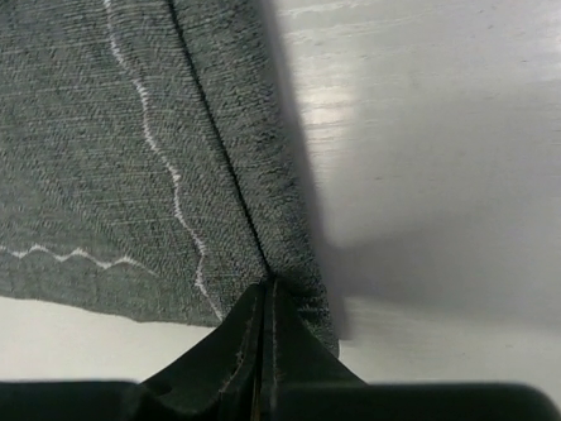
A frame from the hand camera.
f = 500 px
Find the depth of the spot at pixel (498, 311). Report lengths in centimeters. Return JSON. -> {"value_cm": 13.5}
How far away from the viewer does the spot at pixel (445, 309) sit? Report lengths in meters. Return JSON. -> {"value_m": 0.141}
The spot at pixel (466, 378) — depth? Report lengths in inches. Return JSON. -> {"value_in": 5.9}
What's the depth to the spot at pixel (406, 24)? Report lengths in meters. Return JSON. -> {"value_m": 0.108}
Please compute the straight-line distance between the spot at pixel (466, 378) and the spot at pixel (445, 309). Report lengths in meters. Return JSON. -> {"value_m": 0.027}
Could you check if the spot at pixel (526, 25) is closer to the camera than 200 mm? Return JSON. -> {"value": true}
